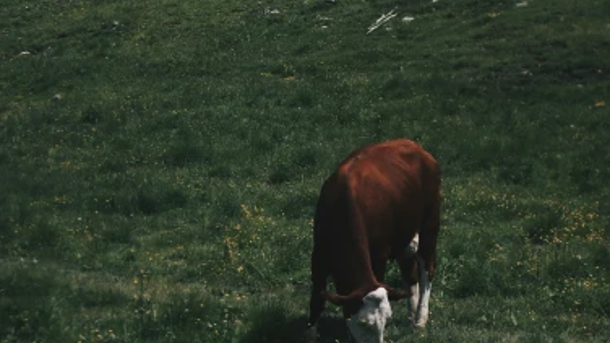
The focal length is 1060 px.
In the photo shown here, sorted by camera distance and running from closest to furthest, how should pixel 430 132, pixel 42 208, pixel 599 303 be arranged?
pixel 599 303 → pixel 42 208 → pixel 430 132

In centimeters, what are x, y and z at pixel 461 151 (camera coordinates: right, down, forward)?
(355, -44, 2418)

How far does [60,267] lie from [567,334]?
309 inches

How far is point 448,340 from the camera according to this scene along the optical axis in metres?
14.5

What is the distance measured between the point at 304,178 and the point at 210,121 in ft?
15.9

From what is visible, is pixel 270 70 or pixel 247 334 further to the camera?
pixel 270 70

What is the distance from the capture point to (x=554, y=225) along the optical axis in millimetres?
19807

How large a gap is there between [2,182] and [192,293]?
7.83 m

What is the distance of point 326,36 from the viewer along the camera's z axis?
33210 millimetres

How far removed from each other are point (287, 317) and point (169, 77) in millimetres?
18098

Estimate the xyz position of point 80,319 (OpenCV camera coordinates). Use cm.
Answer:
(-282, 185, 1325)

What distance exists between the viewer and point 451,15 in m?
33.6

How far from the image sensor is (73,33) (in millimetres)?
36271

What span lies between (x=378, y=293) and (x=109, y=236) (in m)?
7.24

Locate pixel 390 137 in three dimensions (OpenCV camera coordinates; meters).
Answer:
(2.03, -0.81, 25.45)

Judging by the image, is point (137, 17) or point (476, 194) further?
point (137, 17)

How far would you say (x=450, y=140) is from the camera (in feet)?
80.8

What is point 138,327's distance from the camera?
44.4 feet

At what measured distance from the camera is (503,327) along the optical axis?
15.8 meters

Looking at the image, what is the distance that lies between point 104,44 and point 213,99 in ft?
25.1

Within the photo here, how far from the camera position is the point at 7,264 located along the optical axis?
51.1 ft

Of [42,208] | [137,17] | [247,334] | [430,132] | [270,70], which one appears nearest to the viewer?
[247,334]

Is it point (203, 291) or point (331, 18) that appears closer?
point (203, 291)
